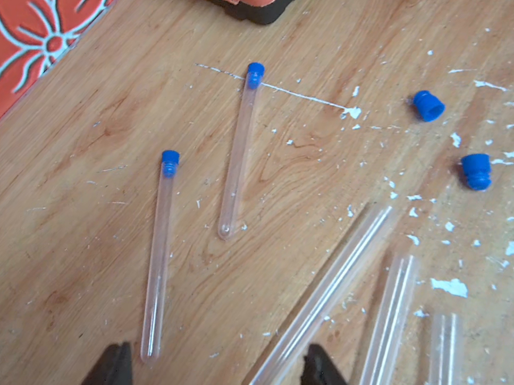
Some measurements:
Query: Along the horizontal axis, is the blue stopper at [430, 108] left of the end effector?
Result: No
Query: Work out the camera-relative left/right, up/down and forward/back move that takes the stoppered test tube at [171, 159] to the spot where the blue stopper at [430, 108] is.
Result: 20.0 centimetres right, 3.5 centimetres up and 5.2 centimetres back
